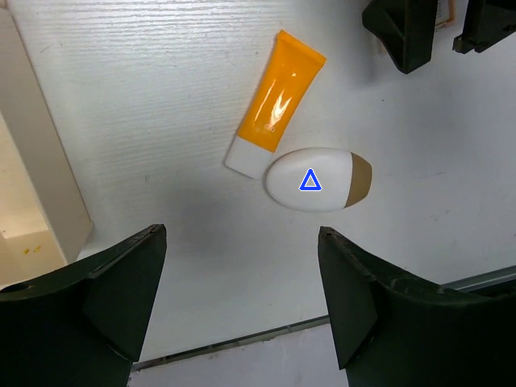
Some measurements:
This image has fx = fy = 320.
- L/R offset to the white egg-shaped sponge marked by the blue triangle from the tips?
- Right 0.057 metres
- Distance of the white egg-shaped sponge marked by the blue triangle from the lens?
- 0.283 metres
